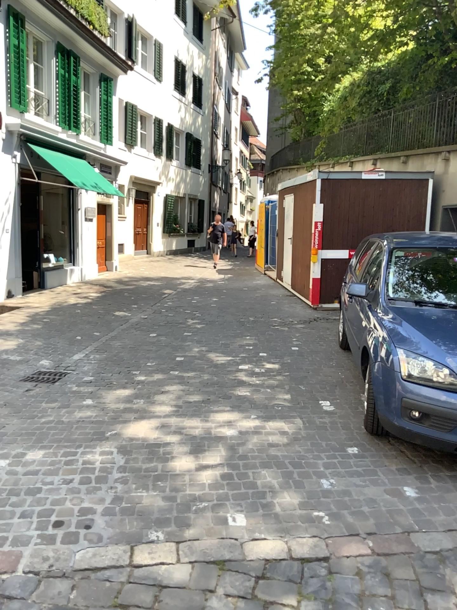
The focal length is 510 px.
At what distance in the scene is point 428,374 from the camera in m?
3.25

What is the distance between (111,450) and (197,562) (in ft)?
4.18

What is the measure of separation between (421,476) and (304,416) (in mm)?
1096

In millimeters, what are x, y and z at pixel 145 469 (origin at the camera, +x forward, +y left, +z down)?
(3145, 524, 1032)

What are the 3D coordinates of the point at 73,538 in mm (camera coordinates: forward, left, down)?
(2463, 758, 1144)

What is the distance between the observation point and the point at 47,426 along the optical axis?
149 inches

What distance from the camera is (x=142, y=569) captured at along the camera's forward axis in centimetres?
226

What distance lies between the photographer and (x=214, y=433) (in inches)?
145

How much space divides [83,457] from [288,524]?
142cm

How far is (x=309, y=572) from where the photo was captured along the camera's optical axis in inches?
89.8

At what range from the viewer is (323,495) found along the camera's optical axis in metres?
2.91

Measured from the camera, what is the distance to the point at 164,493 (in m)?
2.88

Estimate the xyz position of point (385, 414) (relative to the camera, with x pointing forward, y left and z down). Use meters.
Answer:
(3.29, -1.01, 0.72)

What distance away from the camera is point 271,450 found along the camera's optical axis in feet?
11.3

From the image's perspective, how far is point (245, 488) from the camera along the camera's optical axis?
2.95 m
